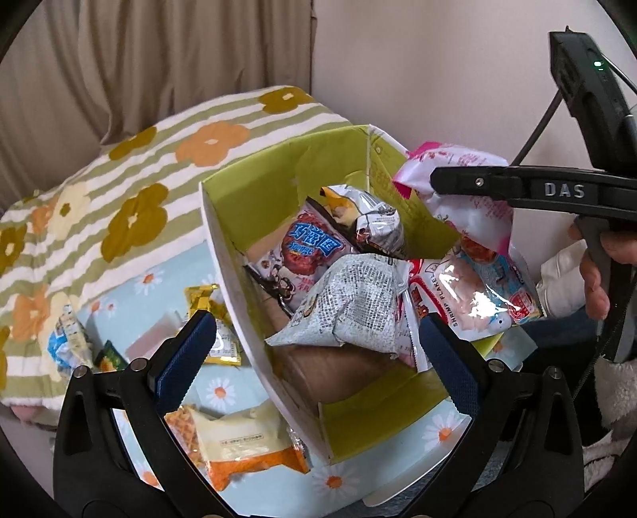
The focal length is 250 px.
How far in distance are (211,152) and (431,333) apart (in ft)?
3.014

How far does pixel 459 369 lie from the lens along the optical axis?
0.069 m

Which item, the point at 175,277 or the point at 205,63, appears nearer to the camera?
the point at 175,277

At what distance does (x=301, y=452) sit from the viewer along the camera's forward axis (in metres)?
0.200

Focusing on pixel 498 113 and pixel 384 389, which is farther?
pixel 498 113

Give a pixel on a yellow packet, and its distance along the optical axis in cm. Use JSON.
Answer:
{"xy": [208, 302], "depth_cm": 28.0}

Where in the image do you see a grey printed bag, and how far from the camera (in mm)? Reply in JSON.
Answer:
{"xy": [358, 307], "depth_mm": 195}

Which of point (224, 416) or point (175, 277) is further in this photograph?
point (175, 277)

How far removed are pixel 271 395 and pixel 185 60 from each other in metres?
1.378

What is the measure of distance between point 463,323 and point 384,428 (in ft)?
0.375

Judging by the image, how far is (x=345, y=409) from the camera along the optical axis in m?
0.238

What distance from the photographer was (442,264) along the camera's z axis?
19.9 cm

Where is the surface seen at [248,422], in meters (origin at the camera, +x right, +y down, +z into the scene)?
(-0.074, 0.187, 0.201)

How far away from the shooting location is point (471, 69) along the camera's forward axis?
51.4cm

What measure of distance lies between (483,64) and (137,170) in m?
1.301

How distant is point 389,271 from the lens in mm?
206

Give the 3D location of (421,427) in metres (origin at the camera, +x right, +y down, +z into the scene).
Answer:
(0.134, 0.238, 0.231)

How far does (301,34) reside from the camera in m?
0.971

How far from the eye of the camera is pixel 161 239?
603 mm

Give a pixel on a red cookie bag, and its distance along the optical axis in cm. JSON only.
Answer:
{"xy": [307, 252], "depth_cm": 28.2}
